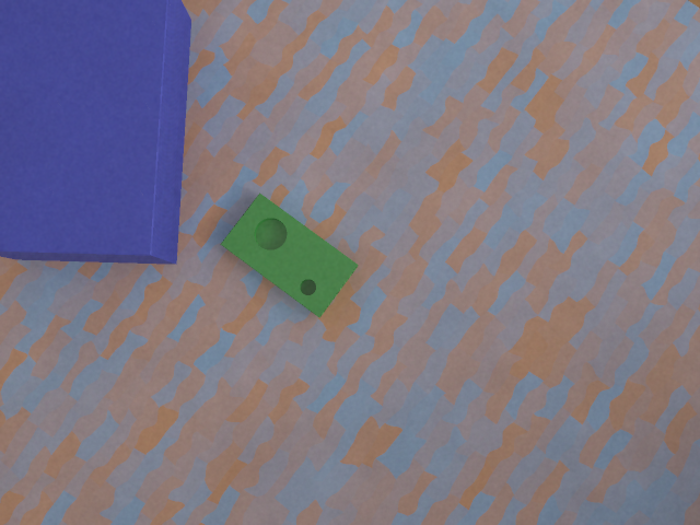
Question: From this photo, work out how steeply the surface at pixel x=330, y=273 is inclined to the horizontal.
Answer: 0°.

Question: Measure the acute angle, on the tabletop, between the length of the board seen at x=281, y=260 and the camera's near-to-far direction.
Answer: 56°.

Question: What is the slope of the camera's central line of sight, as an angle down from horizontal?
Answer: 84°.

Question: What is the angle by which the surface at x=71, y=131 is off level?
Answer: 0°.

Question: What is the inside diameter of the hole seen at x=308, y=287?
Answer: 1.1 cm.

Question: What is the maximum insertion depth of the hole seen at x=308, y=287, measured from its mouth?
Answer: 0.8 cm.

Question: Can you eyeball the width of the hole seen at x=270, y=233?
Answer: 2.3 cm.

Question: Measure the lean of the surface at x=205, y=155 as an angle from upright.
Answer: 90°.

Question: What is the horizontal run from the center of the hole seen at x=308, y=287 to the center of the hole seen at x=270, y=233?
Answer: 4.6 cm.

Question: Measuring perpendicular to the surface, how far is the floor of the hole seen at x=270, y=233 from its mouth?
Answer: 0.6 cm.

